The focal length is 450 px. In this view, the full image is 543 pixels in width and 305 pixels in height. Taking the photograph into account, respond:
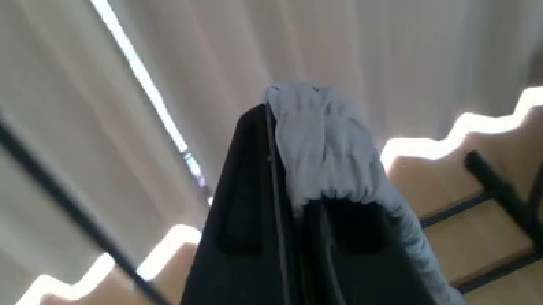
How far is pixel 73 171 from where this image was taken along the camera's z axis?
0.78 metres

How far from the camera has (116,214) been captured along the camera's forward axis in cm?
89.3

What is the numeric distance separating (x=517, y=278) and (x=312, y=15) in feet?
2.15

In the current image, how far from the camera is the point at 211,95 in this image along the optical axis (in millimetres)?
753

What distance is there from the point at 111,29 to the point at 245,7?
7.71 inches

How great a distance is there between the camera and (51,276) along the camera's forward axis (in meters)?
0.98

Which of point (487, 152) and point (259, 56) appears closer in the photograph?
point (259, 56)

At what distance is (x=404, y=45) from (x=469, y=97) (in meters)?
0.24

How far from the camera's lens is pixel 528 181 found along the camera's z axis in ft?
3.23

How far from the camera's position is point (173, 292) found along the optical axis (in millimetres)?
1054

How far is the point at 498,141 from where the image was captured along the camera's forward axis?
3.461 feet

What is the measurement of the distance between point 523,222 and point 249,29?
2.238 feet

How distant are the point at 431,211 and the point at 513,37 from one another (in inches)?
15.42

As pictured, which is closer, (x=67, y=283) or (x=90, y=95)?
(x=90, y=95)

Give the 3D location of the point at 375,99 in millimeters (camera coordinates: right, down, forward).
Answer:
(200, -104, 871)

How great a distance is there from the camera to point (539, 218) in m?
0.91

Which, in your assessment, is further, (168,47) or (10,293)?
(10,293)

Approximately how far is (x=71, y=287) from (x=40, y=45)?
2.144 ft

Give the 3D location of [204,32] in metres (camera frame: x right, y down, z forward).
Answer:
(-0.103, -0.183, 0.663)

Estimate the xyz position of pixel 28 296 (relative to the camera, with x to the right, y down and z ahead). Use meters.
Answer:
(-0.569, 0.336, 1.010)

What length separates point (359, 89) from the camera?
2.772 ft
